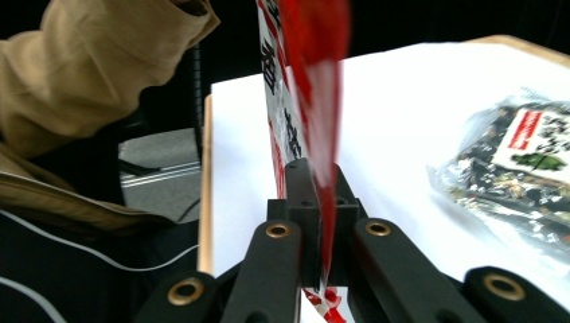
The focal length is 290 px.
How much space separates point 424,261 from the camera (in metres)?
0.059

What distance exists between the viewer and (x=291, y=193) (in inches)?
3.34

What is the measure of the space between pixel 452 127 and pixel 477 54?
0.764 feet

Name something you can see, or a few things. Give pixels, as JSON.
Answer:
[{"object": "red bag", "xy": [309, 81]}]

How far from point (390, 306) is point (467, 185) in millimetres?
239

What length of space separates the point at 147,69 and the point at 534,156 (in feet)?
1.185

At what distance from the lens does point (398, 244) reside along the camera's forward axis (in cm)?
6.5

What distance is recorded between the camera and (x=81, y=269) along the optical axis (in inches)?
10.79

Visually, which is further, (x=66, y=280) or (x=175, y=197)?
(x=175, y=197)

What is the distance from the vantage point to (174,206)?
1.217 metres

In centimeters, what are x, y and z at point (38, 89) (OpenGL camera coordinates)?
(-23.7, 6.9, -28.0)

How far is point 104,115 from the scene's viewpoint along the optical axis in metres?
0.313

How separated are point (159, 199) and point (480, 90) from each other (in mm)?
1205

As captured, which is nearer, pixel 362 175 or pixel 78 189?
pixel 362 175

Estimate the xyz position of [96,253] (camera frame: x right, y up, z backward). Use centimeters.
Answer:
(-19.6, -9.5, -30.1)

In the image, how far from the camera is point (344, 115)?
0.387m

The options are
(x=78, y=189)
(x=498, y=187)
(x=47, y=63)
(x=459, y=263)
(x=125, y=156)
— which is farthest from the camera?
(x=125, y=156)

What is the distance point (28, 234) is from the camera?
26.8 cm
